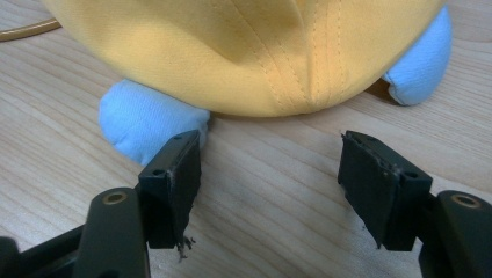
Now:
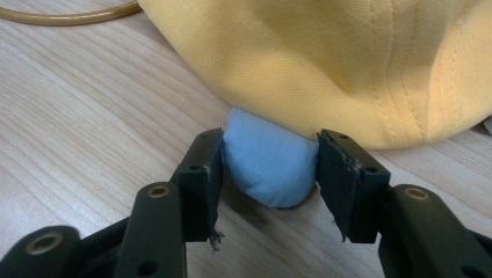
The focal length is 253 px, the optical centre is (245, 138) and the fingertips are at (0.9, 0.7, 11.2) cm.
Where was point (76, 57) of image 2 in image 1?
[9, 66]
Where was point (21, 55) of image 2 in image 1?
out of view
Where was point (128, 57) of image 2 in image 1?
[59, 61]
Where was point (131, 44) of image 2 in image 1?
[63, 50]
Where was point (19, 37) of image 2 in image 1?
out of view
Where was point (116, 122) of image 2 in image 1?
[42, 118]
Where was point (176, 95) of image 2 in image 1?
[101, 89]
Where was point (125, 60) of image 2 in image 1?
[56, 64]
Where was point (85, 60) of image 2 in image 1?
[18, 68]
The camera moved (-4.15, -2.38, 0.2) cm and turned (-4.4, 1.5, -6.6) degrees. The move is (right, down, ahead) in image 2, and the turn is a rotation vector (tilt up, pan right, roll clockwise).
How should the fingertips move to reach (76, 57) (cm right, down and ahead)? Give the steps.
In image 1: (9, 66)
Lens distortion: small
Without the rotation = (9, 66) rotated by (4.4, -1.5, 6.6) degrees = (1, 13)
Shift in x = 1 - 76 = -75 px
Pixels from centre = 1 - 245 = -244 px
Depth = (focal length * move right - pixels from centre * move ahead) / shift = (253 * (-4.15) - (-244) * 0.2) / (-75) = (-1049.95 - (-48.8)) / (-75) = -1001.15 / (-75) = 13.3 cm
Right of the camera = (x - centre x) * depth / focal length = (76 - 245) * 13.3 / 253 = -8.9 cm
Down from the camera = (y - centre y) * depth / focal length = (57 - 138) * 13.3 / 253 = -4.3 cm
Offset = (right, down, depth) - fingertips = (-8.9, -4.3, 13.3) - (0.9, 0.7, 11.2) = (-9.8, -5.0, 2.1) cm
Between the fingers? no
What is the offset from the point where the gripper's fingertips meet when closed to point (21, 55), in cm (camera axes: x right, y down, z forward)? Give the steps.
In image 1: out of view, so can't triangulate
Depth by eye ≈ 13.2 cm
Right of the camera = (x - centre x) * depth / focal length = (21 - 245) * 13.2 / 253 = -11.7 cm
Down from the camera = (y - centre y) * depth / focal length = (55 - 138) * 13.2 / 253 = -4.3 cm
Offset = (right, down, depth) - fingertips = (-11.7, -4.3, 13.2) - (0.9, 0.7, 11.2) = (-12.6, -5.0, 2.0) cm
Between the fingers? no
